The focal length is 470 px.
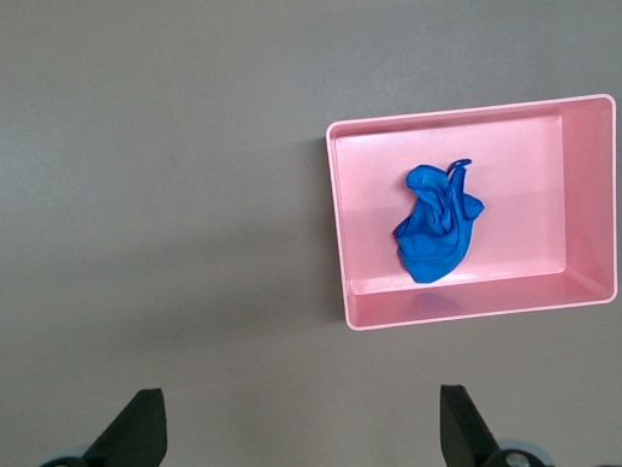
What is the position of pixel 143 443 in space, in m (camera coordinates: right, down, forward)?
(-0.048, 0.060, 0.136)

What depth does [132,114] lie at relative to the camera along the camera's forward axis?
0.607 m

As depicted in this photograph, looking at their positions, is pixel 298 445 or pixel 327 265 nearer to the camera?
pixel 327 265

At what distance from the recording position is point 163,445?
5.93 inches

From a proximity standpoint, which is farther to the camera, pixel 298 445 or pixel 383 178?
pixel 298 445

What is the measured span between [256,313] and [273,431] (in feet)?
0.592

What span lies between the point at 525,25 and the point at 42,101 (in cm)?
62.3

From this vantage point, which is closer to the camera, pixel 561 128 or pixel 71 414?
pixel 561 128

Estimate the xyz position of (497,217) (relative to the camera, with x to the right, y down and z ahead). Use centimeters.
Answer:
(25.0, -2.2, 61.0)

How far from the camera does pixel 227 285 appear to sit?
0.643 metres

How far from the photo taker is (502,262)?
2.039 feet

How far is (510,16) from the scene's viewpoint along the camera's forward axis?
56.5 centimetres

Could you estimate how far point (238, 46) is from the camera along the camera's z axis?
1.923 feet

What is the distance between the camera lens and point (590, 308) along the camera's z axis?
0.629 meters

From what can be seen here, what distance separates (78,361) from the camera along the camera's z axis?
2.203 ft

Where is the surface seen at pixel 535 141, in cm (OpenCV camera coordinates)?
(29.4, -12.0, 59.0)

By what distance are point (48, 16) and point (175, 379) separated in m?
0.504

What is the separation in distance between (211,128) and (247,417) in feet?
1.340

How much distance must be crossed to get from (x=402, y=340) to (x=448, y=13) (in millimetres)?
434

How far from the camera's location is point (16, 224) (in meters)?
0.639

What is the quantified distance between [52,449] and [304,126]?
0.593m
